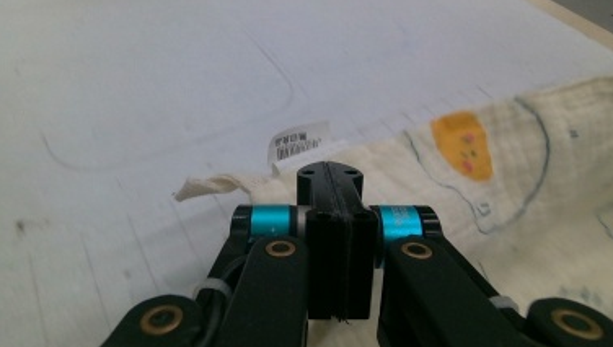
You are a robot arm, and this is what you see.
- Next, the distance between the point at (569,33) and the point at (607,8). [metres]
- ~2.180 metres
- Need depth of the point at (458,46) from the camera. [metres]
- ~0.318 metres
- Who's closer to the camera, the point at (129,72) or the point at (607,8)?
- the point at (129,72)
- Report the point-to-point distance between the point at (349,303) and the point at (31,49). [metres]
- ~0.267 metres
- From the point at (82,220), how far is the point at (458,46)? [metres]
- ~0.316 metres
